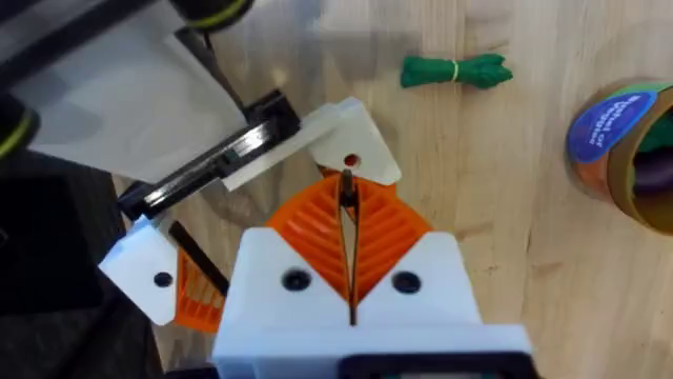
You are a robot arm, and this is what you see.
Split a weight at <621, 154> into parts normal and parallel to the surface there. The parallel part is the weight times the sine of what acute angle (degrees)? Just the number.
86
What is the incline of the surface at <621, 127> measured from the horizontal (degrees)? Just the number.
86
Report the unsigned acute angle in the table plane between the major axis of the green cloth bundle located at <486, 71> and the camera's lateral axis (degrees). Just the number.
0
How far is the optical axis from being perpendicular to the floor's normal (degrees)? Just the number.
70
